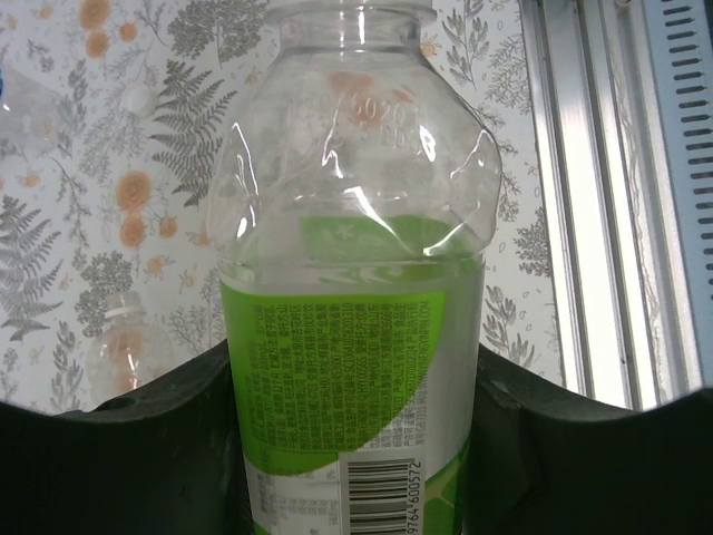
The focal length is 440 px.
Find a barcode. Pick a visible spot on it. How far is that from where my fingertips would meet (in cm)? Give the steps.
Where the fingertips would meet: at (355, 323), depth ≈ 14.9 cm
Barcode: at (382, 487), depth ≈ 8.6 cm
Ahead = object depth - fingertip depth = 8.6 - 14.9 = -6.3 cm
Right of the fingertips ≈ 0.5 cm
Down from the fingertips ≈ 2.4 cm
Distance = sqrt(ahead^2 + right^2 + down^2) = sqrt((-6.3)^2 + 0.5^2 + 2.4^2) = 6.8 cm
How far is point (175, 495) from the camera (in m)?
0.069
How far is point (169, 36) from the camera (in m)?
0.441
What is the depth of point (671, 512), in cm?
3.7
